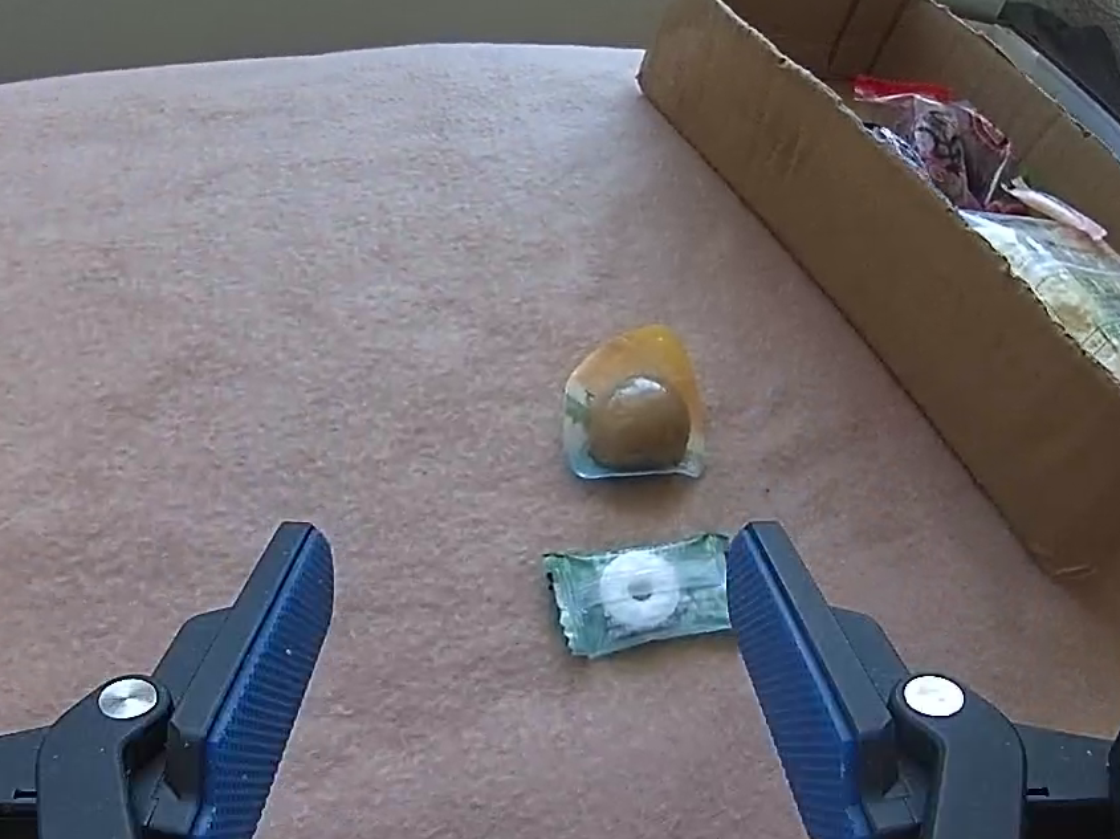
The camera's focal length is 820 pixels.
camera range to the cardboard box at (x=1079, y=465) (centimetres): 19
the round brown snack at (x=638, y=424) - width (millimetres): 26
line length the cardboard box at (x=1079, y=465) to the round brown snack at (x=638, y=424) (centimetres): 13
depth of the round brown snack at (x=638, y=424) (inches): 8
